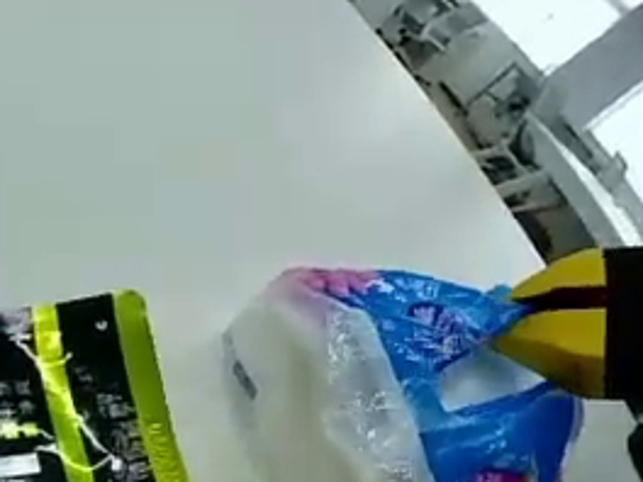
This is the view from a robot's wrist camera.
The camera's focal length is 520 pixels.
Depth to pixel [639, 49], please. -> 385.4 cm
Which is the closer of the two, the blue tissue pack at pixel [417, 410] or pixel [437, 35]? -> the blue tissue pack at pixel [417, 410]
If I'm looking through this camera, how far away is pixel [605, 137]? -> 407.5 cm
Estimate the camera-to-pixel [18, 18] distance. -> 19.3 cm
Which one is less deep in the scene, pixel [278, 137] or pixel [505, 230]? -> pixel [278, 137]
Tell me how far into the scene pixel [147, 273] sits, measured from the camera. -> 15.7 cm
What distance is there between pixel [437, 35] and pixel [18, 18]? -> 453.5 cm
